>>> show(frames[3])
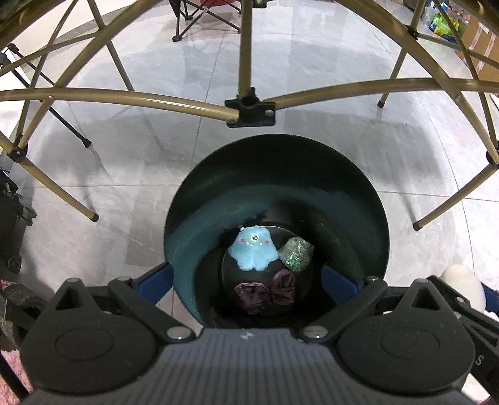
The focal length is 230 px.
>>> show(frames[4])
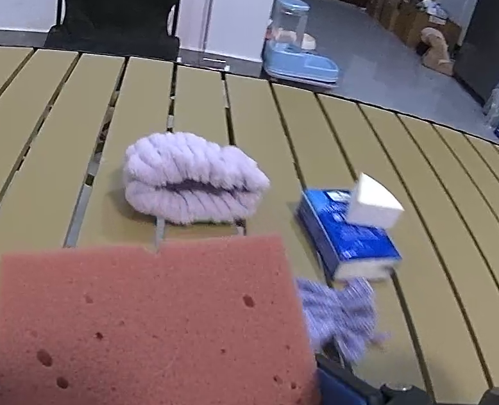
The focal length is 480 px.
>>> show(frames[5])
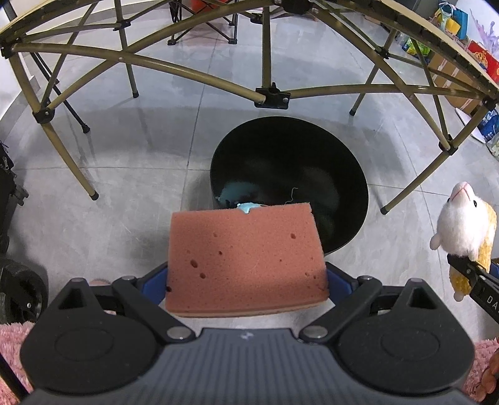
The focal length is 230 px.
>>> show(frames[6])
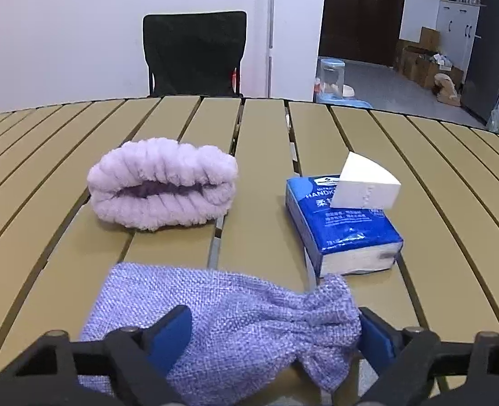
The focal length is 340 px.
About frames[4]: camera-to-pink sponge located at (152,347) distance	5.0 inches
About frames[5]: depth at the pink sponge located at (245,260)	5.3 inches
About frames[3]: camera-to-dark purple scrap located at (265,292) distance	16.1 inches
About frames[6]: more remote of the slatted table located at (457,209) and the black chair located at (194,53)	the black chair
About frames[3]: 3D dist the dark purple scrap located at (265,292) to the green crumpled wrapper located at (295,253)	3.6 inches
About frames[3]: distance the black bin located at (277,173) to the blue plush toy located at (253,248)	7.1 inches
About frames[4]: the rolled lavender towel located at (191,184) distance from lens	13.4 inches
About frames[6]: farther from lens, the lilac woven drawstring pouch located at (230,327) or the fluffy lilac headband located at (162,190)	the fluffy lilac headband
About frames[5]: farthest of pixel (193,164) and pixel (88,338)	pixel (193,164)
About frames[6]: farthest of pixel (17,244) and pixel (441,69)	pixel (441,69)
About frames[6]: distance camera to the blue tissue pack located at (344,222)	7.7 inches
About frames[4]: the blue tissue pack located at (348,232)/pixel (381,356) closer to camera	pixel (381,356)
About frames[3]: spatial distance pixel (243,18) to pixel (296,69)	22.8 inches
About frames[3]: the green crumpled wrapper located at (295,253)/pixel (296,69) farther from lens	pixel (296,69)
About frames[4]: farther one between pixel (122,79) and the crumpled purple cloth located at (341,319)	pixel (122,79)
